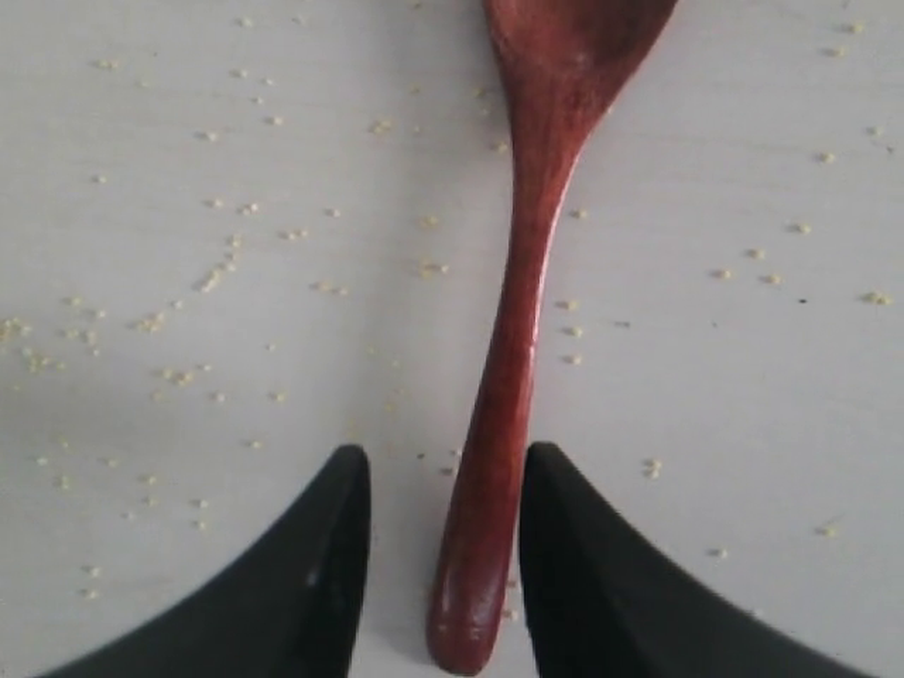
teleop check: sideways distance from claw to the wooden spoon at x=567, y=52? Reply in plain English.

The left-right offset of the wooden spoon at x=567, y=52 with respect to the end effector is 24 millimeters to the right.

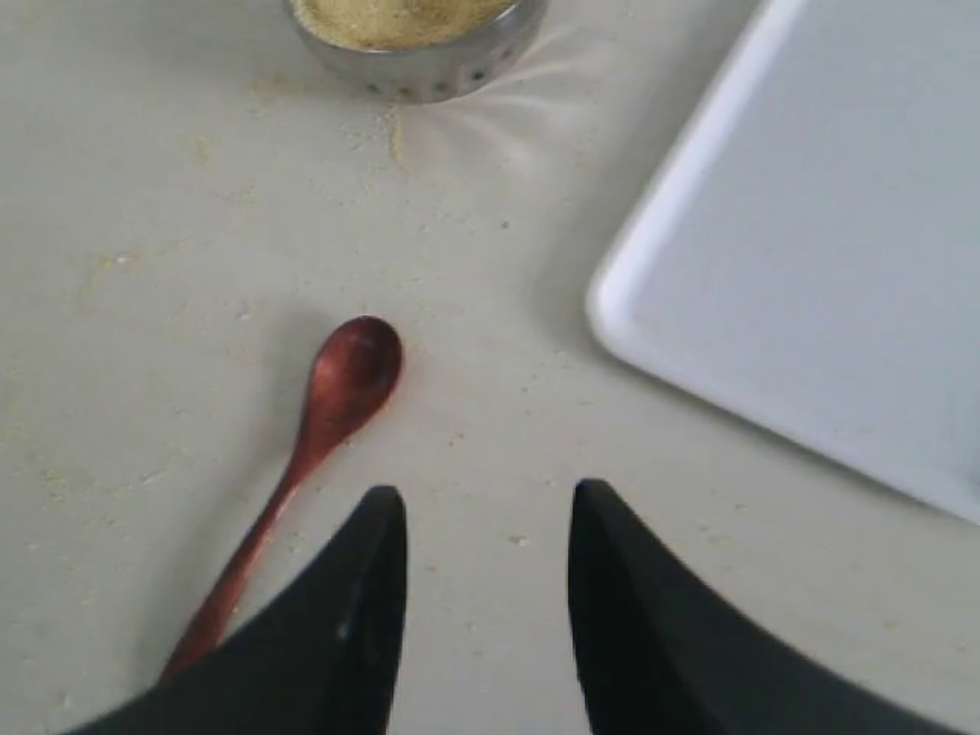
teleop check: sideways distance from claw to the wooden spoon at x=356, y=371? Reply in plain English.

The left-right offset of the wooden spoon at x=356, y=371 with respect to the end effector is 56 millimeters to the left.

